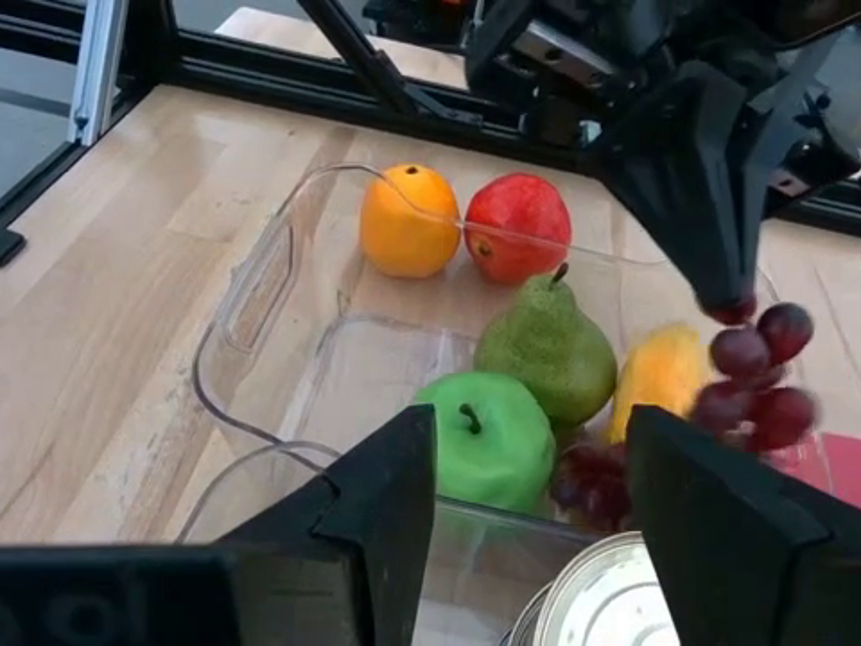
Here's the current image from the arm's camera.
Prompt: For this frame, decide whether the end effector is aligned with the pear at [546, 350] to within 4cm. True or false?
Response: False.

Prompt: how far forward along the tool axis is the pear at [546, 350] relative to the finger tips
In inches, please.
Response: 7.1

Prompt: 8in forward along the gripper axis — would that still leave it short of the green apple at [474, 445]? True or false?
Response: False.

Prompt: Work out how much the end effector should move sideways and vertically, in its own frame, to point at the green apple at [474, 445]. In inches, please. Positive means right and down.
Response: (-0.4, 3.1)

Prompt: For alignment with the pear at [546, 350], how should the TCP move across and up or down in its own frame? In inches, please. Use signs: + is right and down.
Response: (1.0, 2.5)

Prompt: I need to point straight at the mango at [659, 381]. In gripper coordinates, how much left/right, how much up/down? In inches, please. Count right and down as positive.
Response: (3.5, 3.3)

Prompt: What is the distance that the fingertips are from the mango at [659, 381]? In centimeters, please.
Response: 22.3

